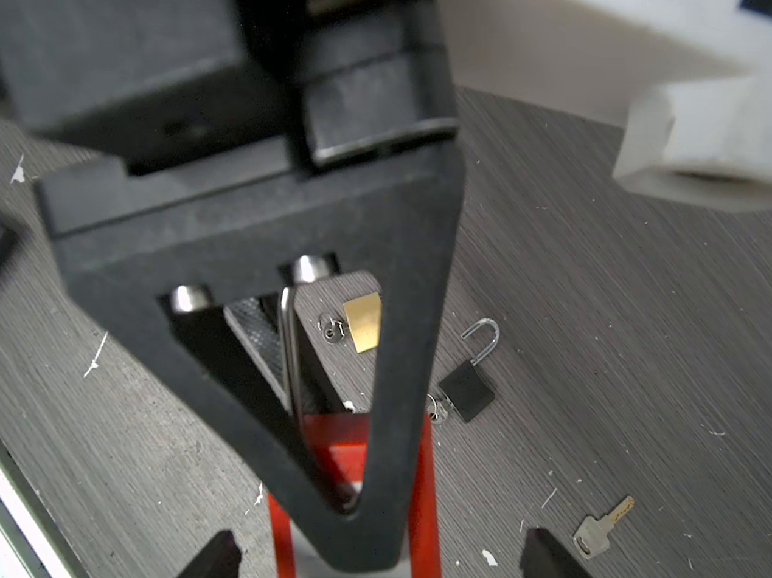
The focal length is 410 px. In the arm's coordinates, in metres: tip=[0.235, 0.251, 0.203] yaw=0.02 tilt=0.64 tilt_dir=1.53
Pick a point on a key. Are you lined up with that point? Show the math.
Key: pixel (591, 539)
Spot straight below the gripper: (379, 551)
Error right in the picture ≈ 0.155 m
Error up in the picture ≈ -0.061 m (measured parallel to the ground, though from here the point appears above the landing spot)
Picture right, in the arm's axes = (cos(yaw), sin(yaw)) = (cos(0.02), sin(0.02)) = (1.000, 0.020)
Picture up, in the arm's axes = (-sin(yaw), cos(yaw)) = (-0.020, 1.000)
Move = error right × picture right + error up × picture up = 0.155 × (1.000, 0.020) + (-0.061) × (-0.020, 1.000) = (0.156, -0.058) m
Target = tip + move = (0.235, 0.251) + (0.156, -0.058) = (0.391, 0.193) m
Distance to move = √(0.156² + (-0.058)²) = 0.166 m
Lined up (within 0.02 m)? 0.166 ≥ 0.02, so no
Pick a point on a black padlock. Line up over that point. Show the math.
Black padlock: pixel (469, 395)
Spot straight below the gripper: (379, 551)
Error right in the picture ≈ 0.069 m
Error up in the picture ≈ 0.032 m
Picture right, in the arm's axes = (cos(yaw), sin(yaw)) = (cos(0.02), sin(0.02)) = (1.000, 0.020)
Picture up, in the arm's axes = (-sin(yaw), cos(yaw)) = (-0.020, 1.000)
Move = error right × picture right + error up × picture up = 0.069 × (1.000, 0.020) + 0.032 × (-0.020, 1.000) = (0.068, 0.033) m
Target = tip + move = (0.235, 0.251) + (0.068, 0.033) = (0.303, 0.284) m
Distance to move = √(0.068² + 0.033²) = 0.076 m
Already lined up (within 0.02 m)? 0.076 ≥ 0.02, so no
